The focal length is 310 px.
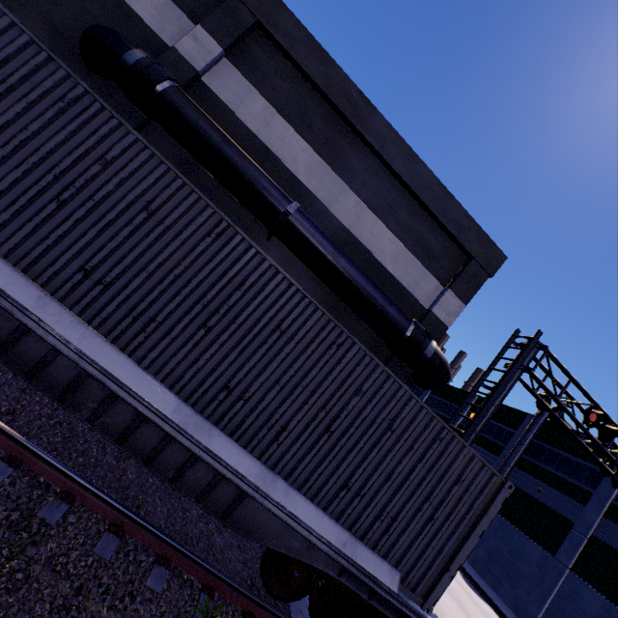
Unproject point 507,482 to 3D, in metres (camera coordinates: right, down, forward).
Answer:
(3.62, 3.16, 5.64)

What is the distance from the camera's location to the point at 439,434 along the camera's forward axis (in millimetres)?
5383

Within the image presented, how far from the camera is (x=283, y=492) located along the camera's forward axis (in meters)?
4.65

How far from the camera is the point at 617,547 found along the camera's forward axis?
20.8 metres

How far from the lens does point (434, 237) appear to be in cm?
1073

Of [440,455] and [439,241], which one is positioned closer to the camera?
[440,455]

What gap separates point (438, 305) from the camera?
10.5 m

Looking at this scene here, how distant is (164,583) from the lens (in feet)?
13.2

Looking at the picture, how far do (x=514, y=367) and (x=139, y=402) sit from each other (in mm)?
10244

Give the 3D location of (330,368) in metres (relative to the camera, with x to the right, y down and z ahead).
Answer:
(0.35, 0.95, 4.96)

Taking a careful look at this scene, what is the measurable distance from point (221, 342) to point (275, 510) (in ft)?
8.49

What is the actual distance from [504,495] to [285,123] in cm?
1085

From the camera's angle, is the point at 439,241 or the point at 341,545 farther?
the point at 439,241

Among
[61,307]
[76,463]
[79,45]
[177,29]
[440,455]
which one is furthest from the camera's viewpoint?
[177,29]

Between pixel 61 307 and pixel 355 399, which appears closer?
pixel 61 307

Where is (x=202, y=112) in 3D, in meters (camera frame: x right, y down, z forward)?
(-2.69, -4.95, 7.79)

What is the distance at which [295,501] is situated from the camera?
4.70 meters

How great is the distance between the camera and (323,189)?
9836mm

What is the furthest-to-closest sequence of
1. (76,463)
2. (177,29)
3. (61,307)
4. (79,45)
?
1. (177,29)
2. (79,45)
3. (76,463)
4. (61,307)

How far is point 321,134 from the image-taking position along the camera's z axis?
9820 millimetres

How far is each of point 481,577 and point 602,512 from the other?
10511 mm

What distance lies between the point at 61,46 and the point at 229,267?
910 cm

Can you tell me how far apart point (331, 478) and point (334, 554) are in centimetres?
108
